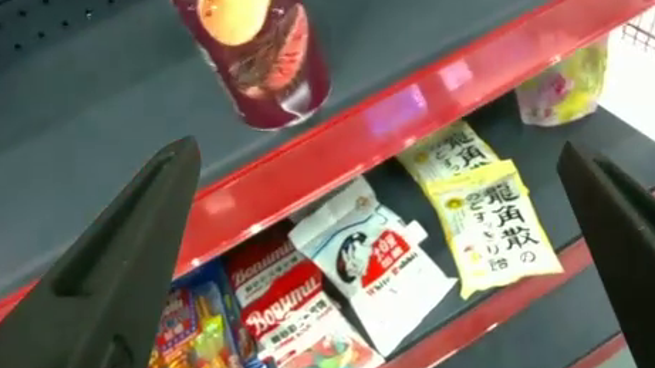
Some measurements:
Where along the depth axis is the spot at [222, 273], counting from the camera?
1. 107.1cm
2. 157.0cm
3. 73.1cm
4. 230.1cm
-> 3. 73.1cm
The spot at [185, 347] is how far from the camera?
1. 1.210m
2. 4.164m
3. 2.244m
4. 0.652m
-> 4. 0.652m
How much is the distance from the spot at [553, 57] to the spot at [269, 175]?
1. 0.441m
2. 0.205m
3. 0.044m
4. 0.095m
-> 2. 0.205m
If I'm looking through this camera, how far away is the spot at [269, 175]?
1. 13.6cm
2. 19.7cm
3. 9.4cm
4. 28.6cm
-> 4. 28.6cm
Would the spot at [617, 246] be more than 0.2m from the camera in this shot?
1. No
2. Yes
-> 1. No
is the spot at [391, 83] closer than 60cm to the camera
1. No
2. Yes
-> 2. Yes
